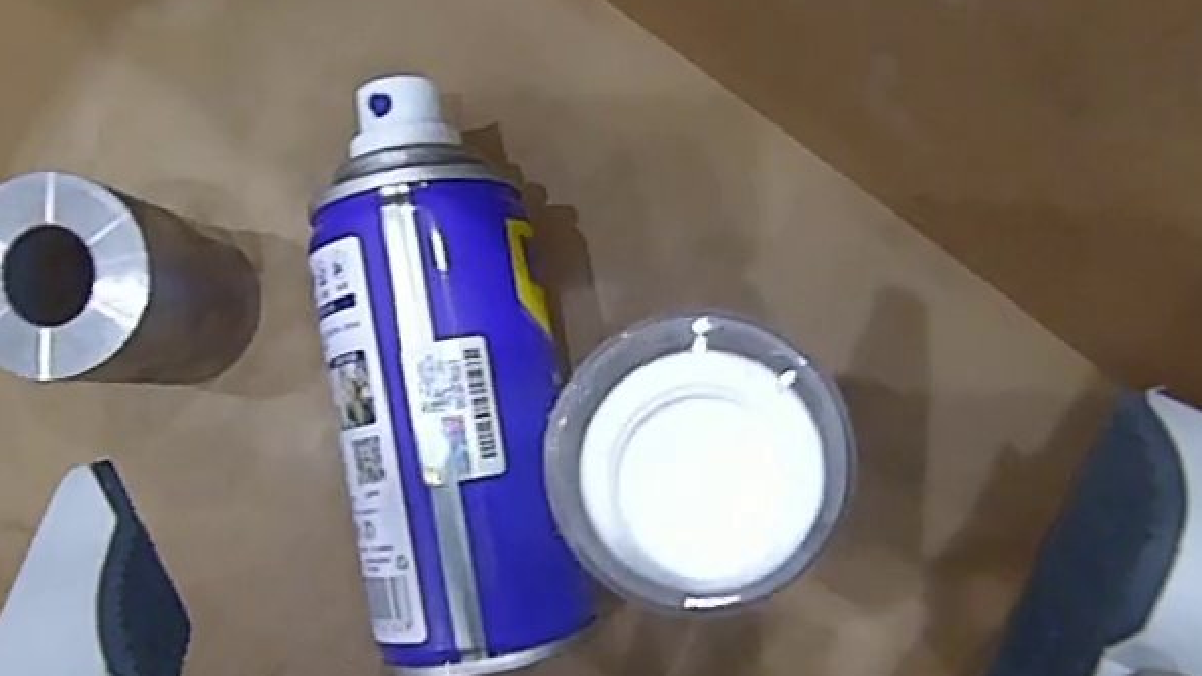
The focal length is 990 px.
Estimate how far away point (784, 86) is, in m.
0.197
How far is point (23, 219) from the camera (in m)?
0.172
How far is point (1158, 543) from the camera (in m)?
0.085
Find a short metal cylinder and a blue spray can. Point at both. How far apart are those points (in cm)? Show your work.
Short metal cylinder: pixel (69, 280), depth ~ 18.2 cm
Blue spray can: pixel (438, 332), depth ~ 17.2 cm
Difference in the image plane ~ 7.3 cm
Depth difference = 18.2 - 17.2 = 1.0 cm
Distance = sqrt(difference in the image plane**2 + depth difference**2) = sqrt(7.3**2 + 1.0**2) = 7.4 cm
